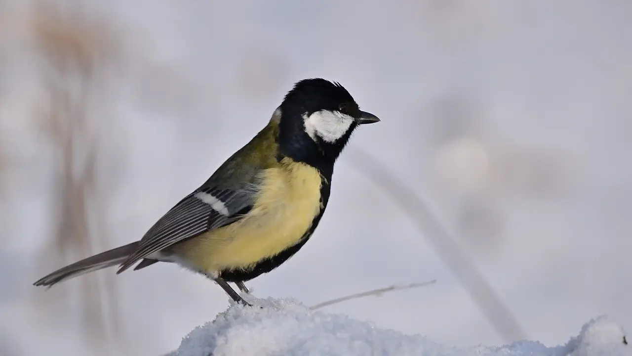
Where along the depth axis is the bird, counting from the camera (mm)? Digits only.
297
